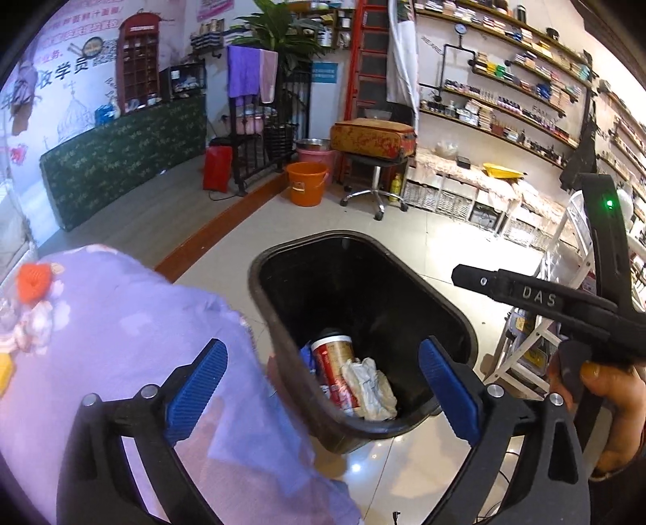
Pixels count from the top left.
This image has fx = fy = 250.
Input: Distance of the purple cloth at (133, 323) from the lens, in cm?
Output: 18.4 centimetres.
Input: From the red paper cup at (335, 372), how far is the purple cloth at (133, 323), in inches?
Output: 13.1 inches.
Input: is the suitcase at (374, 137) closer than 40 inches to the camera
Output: No.
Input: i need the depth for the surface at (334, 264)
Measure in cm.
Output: 41.9 centimetres.
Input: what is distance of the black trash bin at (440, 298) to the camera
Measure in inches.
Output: 11.5 inches.
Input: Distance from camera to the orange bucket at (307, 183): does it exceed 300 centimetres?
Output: No.
